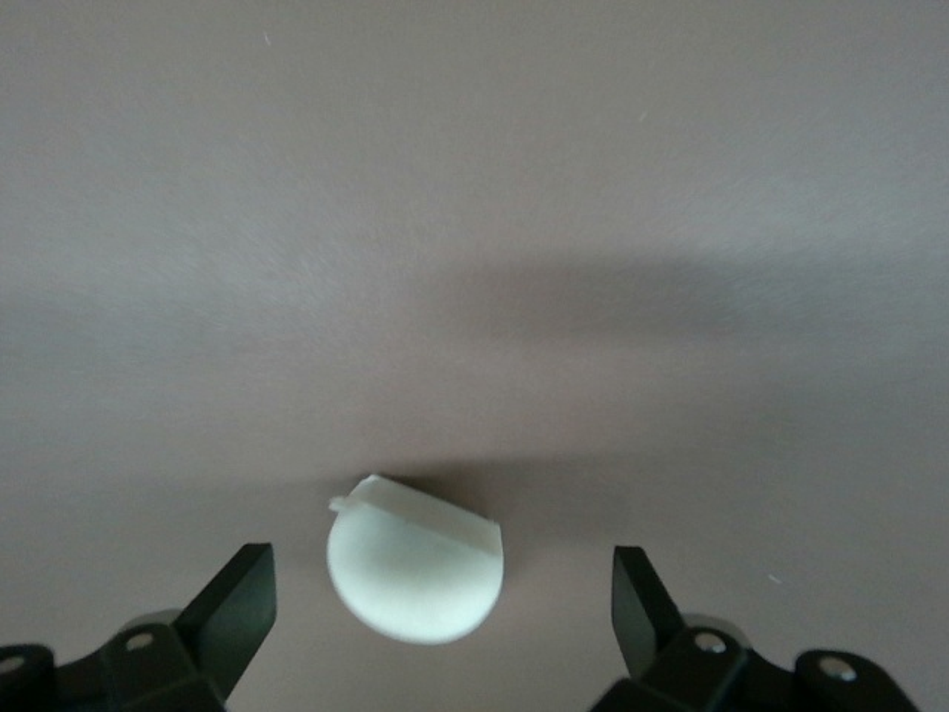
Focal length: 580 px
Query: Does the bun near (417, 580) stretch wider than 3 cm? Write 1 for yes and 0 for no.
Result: 1
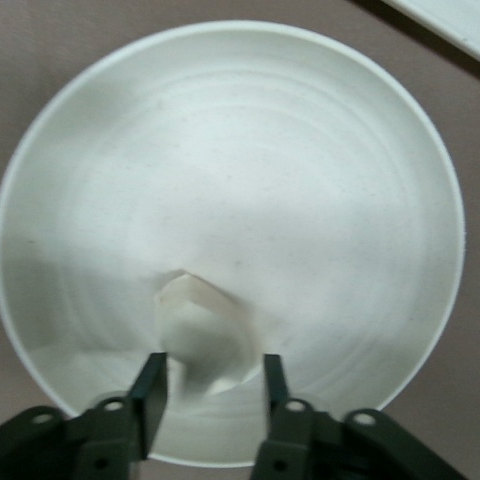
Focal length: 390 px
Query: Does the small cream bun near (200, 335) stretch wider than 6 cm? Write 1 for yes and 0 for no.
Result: 0
